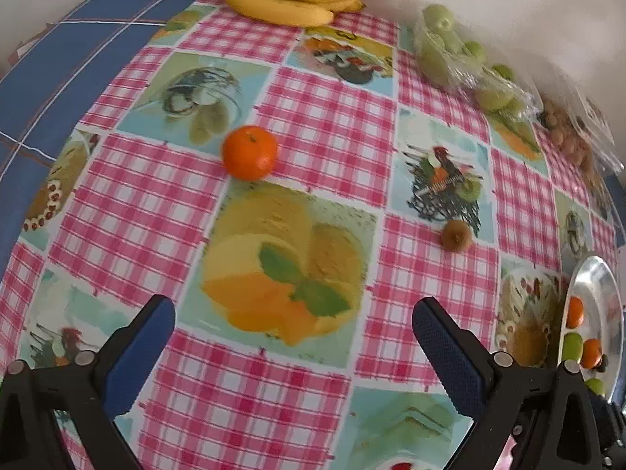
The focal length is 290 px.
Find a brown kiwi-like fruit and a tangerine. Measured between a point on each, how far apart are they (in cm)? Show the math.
Brown kiwi-like fruit: pixel (455, 235), depth: about 18.7 cm
Tangerine: pixel (248, 148), depth: about 18.1 cm
Gap in the image plane: about 16.0 cm
Depth gap = 18.7 - 18.1 = 0.6 cm
Straight-line distance = sqrt(gap in the image plane^2 + depth gap^2) = sqrt(16.0^2 + 0.6^2) = 16.0 cm
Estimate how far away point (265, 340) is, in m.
0.164
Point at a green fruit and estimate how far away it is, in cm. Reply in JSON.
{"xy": [437, 17], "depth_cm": 25.6}
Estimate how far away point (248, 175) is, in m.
0.188
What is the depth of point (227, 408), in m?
0.144
